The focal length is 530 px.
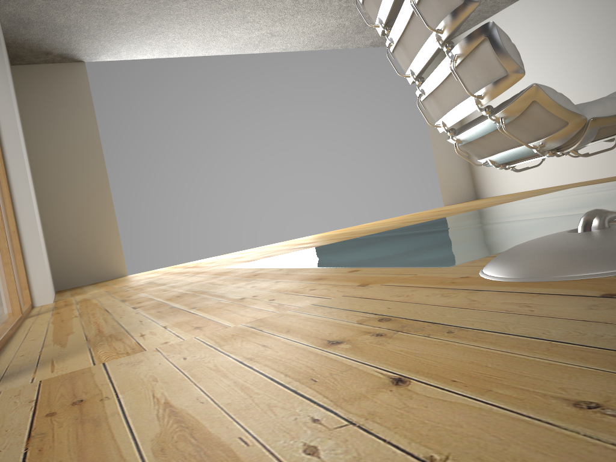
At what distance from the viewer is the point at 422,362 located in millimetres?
729

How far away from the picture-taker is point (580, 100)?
6.37m

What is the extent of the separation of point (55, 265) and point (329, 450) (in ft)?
19.2

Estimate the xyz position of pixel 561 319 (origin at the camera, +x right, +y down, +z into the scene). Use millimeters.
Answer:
(381, 156, 801)

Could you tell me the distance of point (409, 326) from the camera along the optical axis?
94 centimetres

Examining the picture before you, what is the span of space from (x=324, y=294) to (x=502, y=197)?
5979mm

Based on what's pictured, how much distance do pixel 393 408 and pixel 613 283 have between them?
23.4 inches

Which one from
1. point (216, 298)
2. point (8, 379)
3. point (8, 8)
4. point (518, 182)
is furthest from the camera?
point (518, 182)

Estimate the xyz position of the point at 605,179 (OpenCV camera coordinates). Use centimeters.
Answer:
(323, -38, 578)

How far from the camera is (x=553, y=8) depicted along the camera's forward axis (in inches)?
255

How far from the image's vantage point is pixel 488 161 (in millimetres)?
1411

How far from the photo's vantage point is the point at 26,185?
3749mm

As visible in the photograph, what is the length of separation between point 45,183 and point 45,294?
2.37 m

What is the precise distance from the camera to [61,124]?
5.83 metres

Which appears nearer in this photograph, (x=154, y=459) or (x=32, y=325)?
(x=154, y=459)

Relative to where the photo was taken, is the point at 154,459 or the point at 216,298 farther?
the point at 216,298

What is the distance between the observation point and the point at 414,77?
1.41 meters

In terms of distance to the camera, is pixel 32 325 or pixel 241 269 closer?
pixel 32 325

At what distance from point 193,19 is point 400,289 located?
4831 mm

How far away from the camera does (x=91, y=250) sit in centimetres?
584

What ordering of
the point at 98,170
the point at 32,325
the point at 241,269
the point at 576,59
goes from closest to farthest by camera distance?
the point at 32,325 < the point at 241,269 < the point at 98,170 < the point at 576,59

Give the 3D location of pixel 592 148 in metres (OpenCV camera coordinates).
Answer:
(3.38, -0.79, 6.35)

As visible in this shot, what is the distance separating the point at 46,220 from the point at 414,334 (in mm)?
5641
